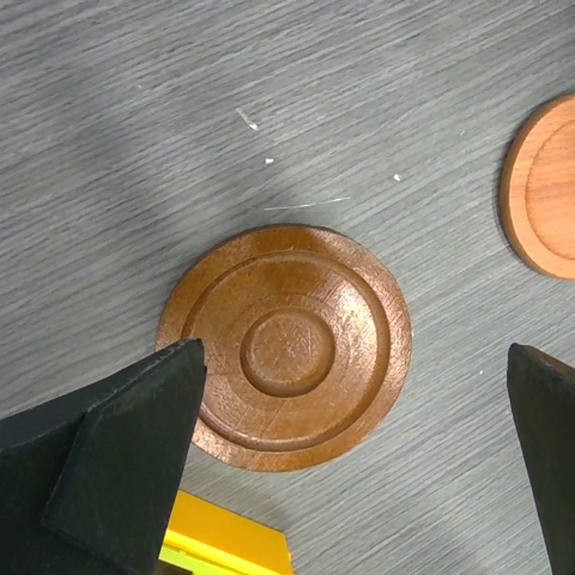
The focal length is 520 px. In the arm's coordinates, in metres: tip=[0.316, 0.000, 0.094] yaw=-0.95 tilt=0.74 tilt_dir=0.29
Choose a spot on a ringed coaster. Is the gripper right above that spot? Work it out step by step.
Ringed coaster: pixel (290, 302)
Going straight down, the gripper lands at: (306, 301)
Error right in the image ≈ -0.006 m
Error up in the image ≈ 0.000 m
Image right, in the arm's axes = (cos(yaw), sin(yaw)) = (cos(-0.95), sin(-0.95)) = (0.582, -0.813)
Image up, in the arm's axes = (-sin(yaw), cos(yaw)) = (0.813, 0.582)
Move = error right · image right + error up · image up = -0.006 · (0.582, -0.813) + 0.000 · (0.813, 0.582) = (-0.003, 0.005) m
Goal = tip + move = (0.316, 0.000) + (-0.003, 0.005) = (0.313, 0.005) m
Distance to move = √((-0.003)² + 0.005²) = 0.006 m
Lined up (within 0.02 m)? 0.006 < 0.02, so yes
